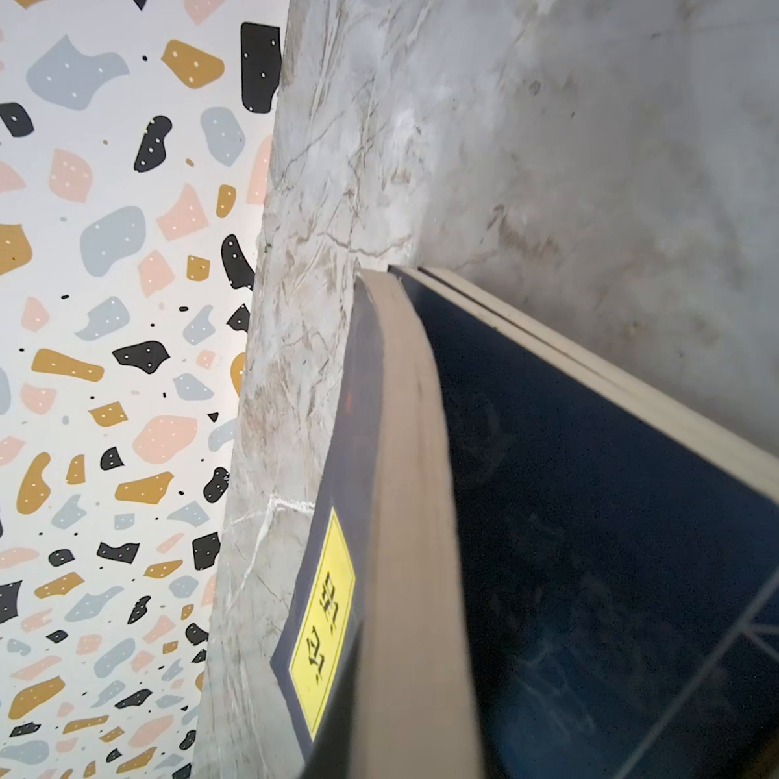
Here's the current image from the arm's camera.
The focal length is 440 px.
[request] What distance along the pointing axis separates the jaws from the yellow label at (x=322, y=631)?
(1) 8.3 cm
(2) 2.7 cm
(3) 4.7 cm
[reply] (3) 4.7 cm
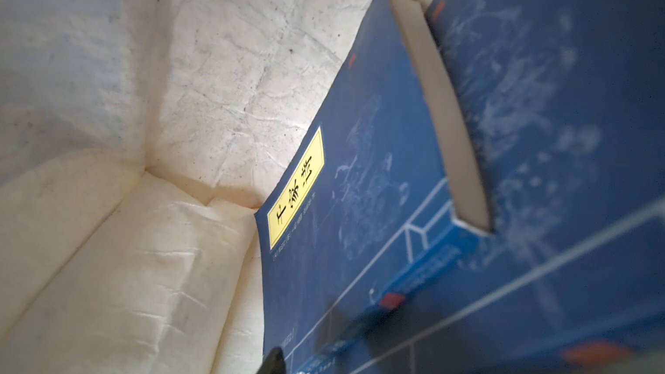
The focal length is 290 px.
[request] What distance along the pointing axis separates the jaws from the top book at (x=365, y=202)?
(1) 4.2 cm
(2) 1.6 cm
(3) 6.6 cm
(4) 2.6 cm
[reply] (4) 2.6 cm
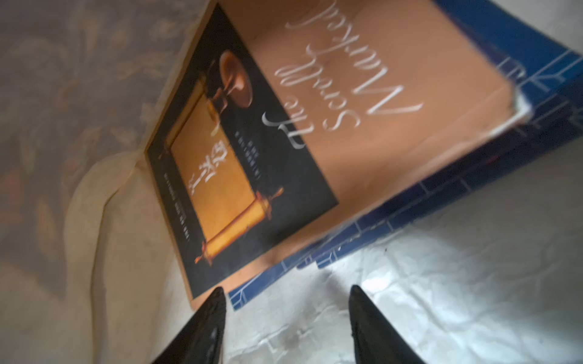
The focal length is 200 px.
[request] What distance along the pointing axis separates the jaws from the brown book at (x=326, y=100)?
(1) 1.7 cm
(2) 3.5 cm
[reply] (2) 3.5 cm
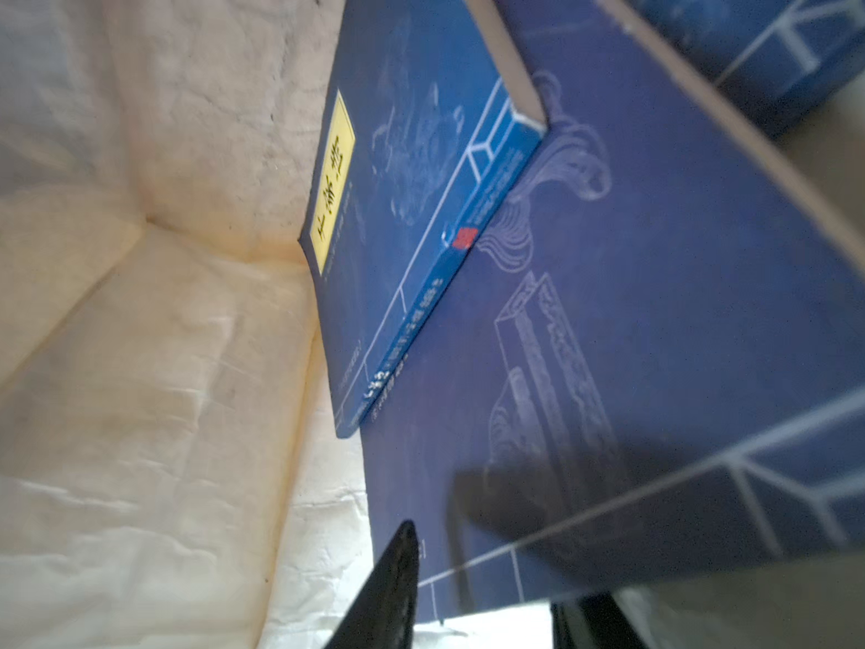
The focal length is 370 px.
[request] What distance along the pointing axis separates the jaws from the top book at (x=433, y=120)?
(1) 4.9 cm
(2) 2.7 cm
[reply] (1) 4.9 cm
